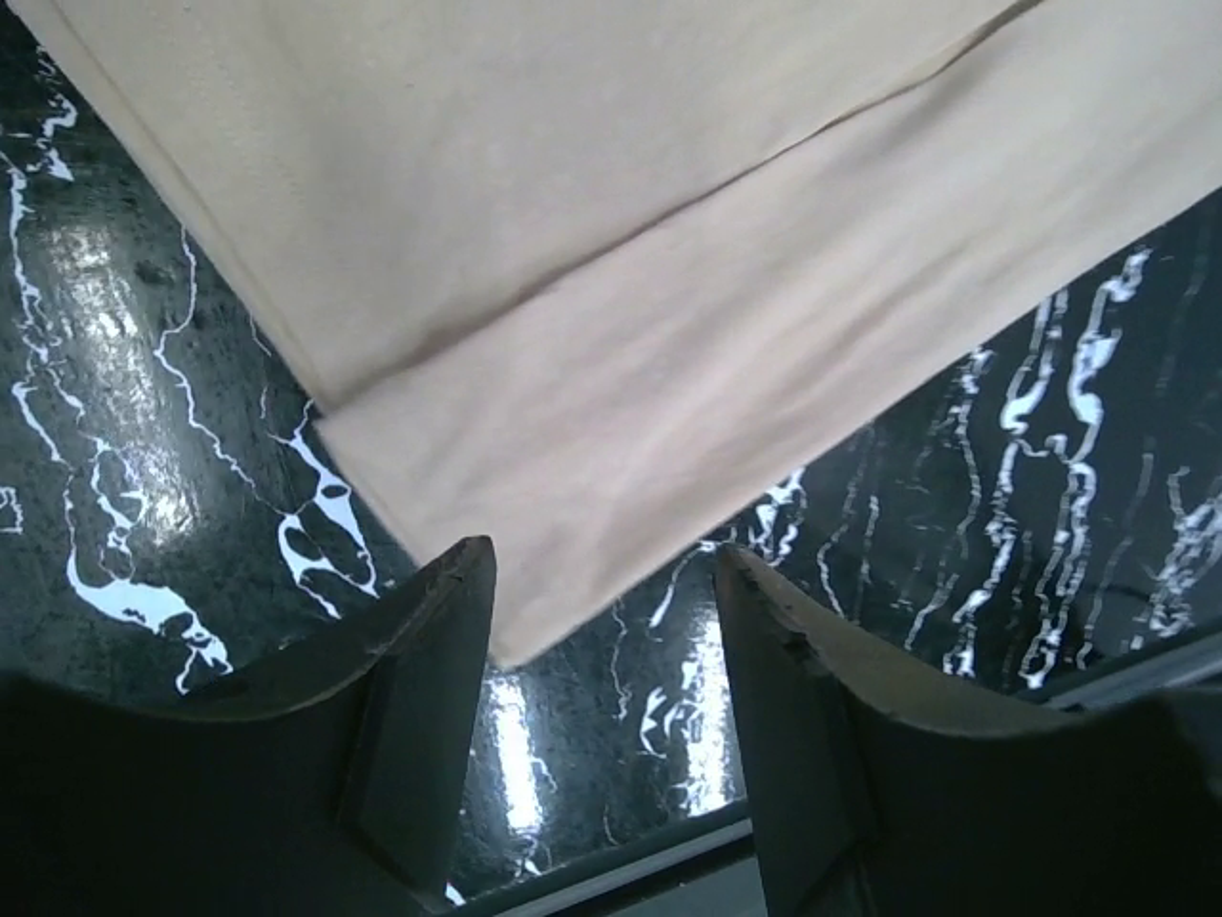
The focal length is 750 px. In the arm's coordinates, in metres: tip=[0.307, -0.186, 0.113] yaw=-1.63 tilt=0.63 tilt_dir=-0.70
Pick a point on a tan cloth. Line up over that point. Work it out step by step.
Tan cloth: pixel (569, 258)
Spot straight below the gripper: (481, 419)
Offset right in the picture ~ 0.029 m
Offset up in the picture ~ 0.048 m
Picture right, in the arm's axes = (cos(yaw), sin(yaw)) = (cos(-1.63), sin(-1.63)) = (-0.059, -0.998)
Picture up, in the arm's axes = (-sin(yaw), cos(yaw)) = (0.998, -0.059)
Move = offset right * picture right + offset up * picture up = 0.029 * (-0.059, -0.998) + 0.048 * (0.998, -0.059) = (0.046, -0.032) m
New position = tip + move = (0.307, -0.186) + (0.046, -0.032) = (0.353, -0.218) m
Distance to move = sqrt(0.046**2 + (-0.032)**2) = 0.056 m
Already lined up (within 0.02 m)? 0.056 >= 0.02, so no
